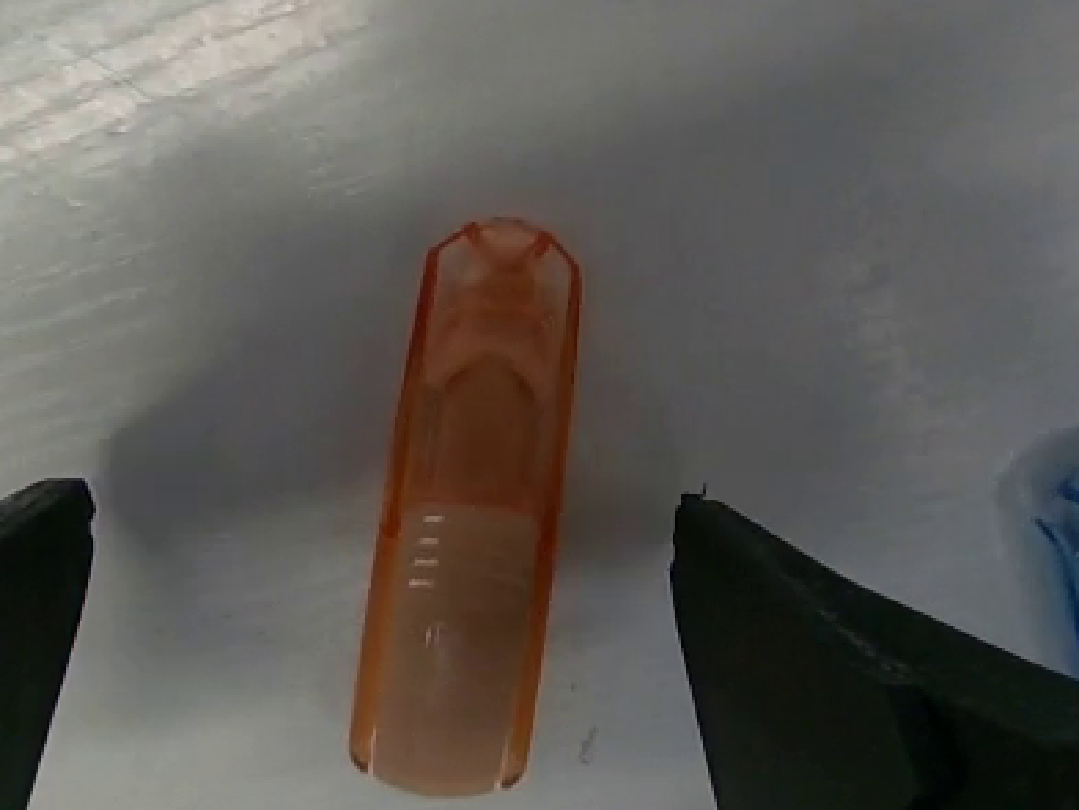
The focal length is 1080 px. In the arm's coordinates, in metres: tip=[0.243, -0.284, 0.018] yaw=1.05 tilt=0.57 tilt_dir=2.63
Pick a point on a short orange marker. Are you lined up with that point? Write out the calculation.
Short orange marker: at (470, 577)
Spot straight below the gripper: (374, 507)
Error right in the image ~ 0.013 m
Error up in the image ~ -0.007 m
Image right, in the arm's axes = (cos(yaw), sin(yaw)) = (cos(1.05), sin(1.05)) = (0.498, 0.867)
Image up, in the arm's axes = (-sin(yaw), cos(yaw)) = (-0.867, 0.498)
Move = error right * image right + error up * image up = 0.013 * (0.498, 0.867) + (-0.007) * (-0.867, 0.498) = (0.013, 0.008) m
Goal = tip + move = (0.243, -0.284) + (0.013, 0.008) = (0.256, -0.276) m
Length of the move = sqrt(0.013**2 + 0.008**2) = 0.015 m
Lined up (within 0.02 m)? 0.015 < 0.02, so yes
